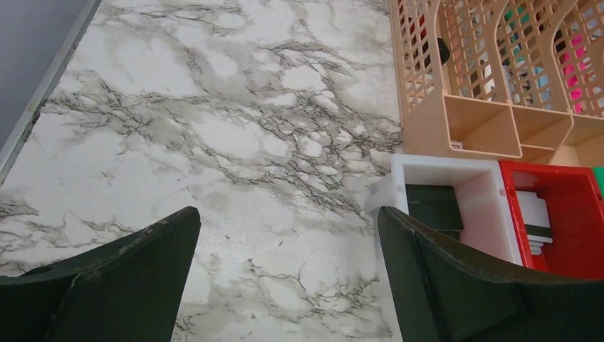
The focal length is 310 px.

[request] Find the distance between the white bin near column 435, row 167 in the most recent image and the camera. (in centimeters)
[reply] 30.5 cm
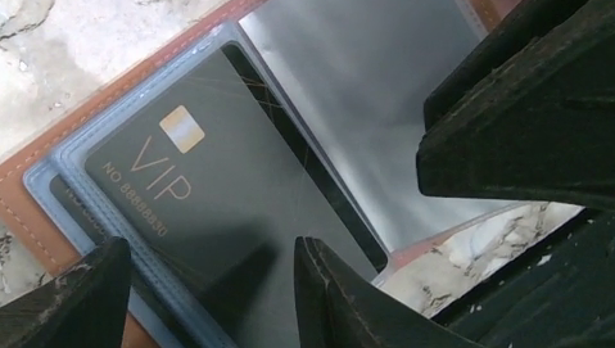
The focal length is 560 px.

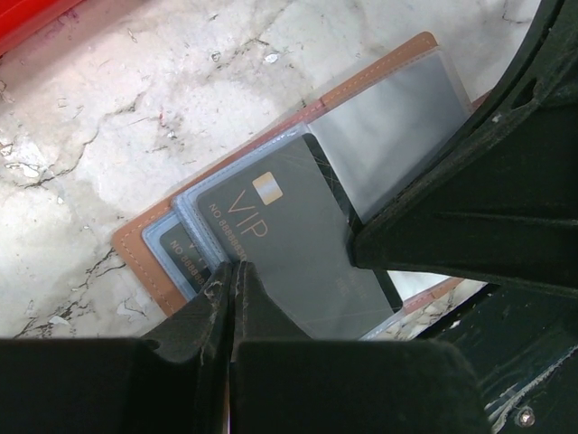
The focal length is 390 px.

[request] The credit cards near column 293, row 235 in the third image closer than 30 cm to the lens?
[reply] yes
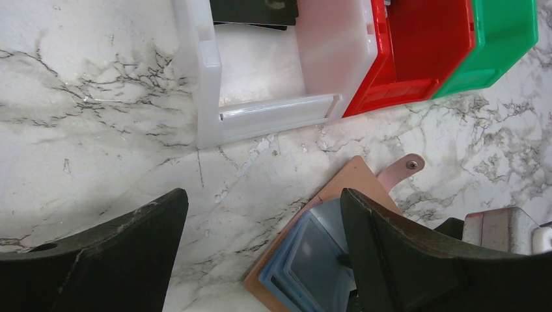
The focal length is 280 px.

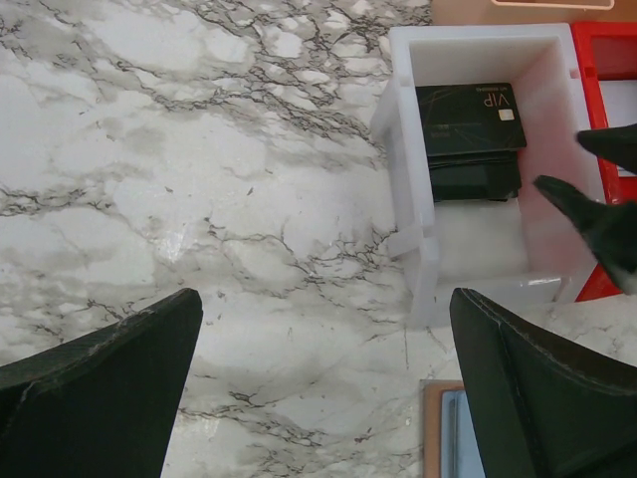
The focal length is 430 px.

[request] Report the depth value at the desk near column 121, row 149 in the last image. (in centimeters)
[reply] 30.7 cm
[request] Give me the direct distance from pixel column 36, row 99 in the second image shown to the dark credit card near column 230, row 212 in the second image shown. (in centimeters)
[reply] 6.3 cm
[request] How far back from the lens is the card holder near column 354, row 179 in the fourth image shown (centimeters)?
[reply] 27.5 cm
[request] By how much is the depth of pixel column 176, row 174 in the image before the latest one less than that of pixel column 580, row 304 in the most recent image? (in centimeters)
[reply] 11.3 cm
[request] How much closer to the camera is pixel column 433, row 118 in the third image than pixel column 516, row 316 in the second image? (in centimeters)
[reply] 3.6 cm
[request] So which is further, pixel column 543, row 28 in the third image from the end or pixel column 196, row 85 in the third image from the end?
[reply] pixel column 196, row 85 in the third image from the end
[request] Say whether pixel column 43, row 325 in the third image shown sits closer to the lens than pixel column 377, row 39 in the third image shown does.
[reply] yes
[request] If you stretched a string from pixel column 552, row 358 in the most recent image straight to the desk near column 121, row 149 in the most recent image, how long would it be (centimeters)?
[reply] 30.2 cm
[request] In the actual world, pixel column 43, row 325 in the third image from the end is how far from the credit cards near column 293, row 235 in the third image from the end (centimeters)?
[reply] 10.3 cm
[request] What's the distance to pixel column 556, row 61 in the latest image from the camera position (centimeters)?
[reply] 26.5 cm
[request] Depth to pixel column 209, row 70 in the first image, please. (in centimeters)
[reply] 37.7 cm
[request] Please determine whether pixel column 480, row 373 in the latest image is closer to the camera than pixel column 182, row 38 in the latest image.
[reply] yes
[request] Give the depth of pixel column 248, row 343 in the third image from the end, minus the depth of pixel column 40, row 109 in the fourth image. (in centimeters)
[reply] -13.4 cm
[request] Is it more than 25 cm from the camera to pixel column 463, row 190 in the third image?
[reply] no
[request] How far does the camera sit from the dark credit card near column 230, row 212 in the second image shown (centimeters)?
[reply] 16.2 cm
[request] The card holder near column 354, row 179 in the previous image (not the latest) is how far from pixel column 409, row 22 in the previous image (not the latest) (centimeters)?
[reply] 16.7 cm
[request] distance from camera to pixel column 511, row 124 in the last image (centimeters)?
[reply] 30.7 cm
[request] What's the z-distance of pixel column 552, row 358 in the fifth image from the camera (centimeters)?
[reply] 8.2 cm
